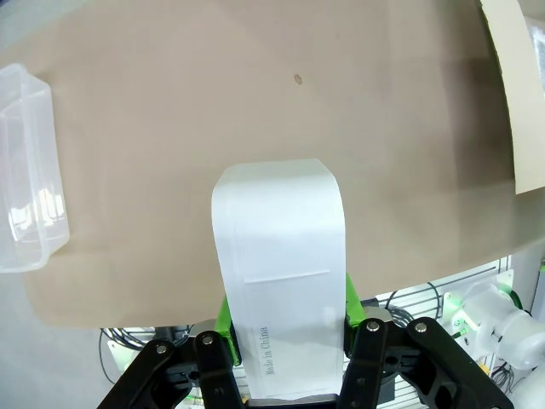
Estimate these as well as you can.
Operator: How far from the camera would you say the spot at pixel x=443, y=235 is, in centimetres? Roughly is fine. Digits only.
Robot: 47
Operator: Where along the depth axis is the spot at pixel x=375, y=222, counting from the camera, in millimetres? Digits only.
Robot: 464
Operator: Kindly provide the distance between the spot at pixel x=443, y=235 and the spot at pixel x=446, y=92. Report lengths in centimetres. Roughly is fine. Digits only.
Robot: 24
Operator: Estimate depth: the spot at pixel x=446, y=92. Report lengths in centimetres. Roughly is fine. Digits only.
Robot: 43
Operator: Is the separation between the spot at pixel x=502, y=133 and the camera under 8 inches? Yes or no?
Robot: no
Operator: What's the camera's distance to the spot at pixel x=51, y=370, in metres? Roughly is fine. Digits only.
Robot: 1.47
